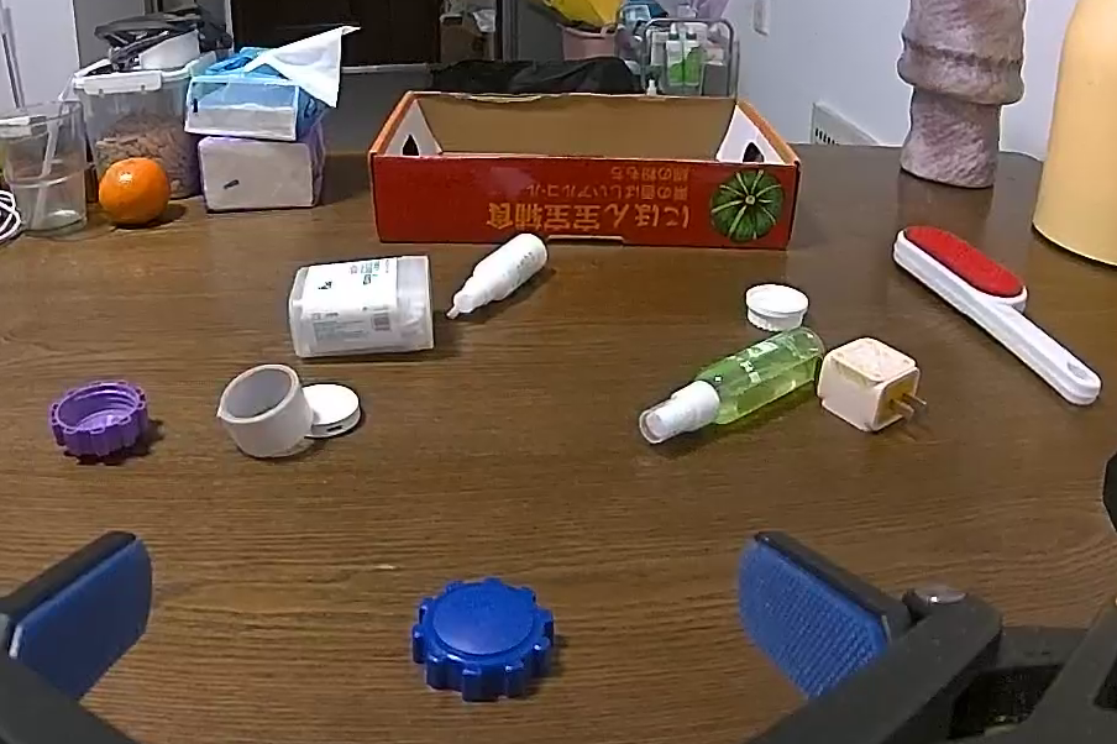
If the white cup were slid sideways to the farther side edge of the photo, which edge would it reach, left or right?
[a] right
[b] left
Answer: [a]
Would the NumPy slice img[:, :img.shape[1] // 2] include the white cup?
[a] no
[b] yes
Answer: [b]
